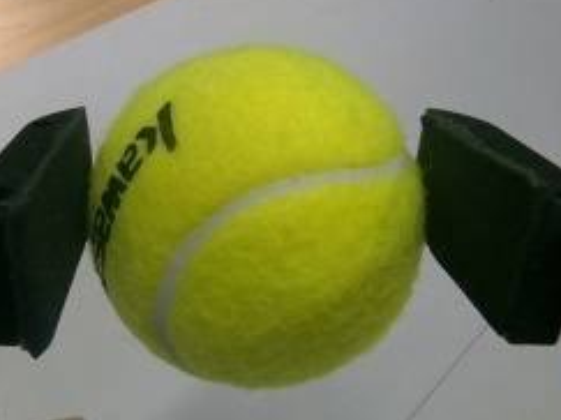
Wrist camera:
Can the hand, opened 1 inch, get around the ball @ (257,213)?
no
Estimate the camera's range to the ball @ (257,213). Reply in plain English.
It's about 2.6 inches away.
